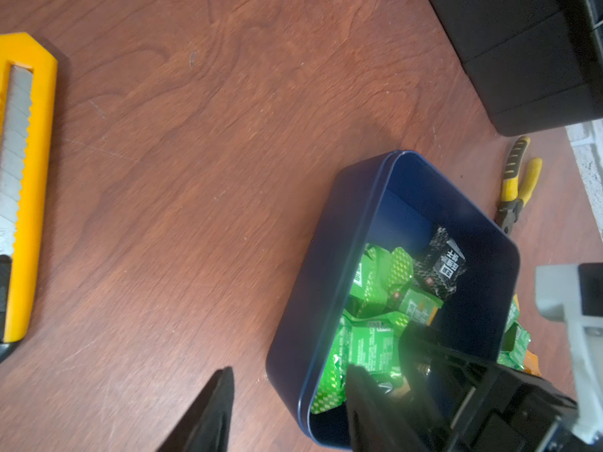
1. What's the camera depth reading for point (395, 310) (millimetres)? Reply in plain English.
It's about 213 millimetres away.
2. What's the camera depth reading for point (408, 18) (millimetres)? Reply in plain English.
It's about 256 millimetres away.
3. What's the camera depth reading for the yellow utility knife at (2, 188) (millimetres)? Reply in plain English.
It's about 115 millimetres away.
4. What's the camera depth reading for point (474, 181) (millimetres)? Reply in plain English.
It's about 310 millimetres away.
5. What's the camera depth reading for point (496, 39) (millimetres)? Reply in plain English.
It's about 256 millimetres away.
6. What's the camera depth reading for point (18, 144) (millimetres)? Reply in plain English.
It's about 118 millimetres away.
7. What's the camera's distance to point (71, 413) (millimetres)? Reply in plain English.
136 millimetres from the camera.
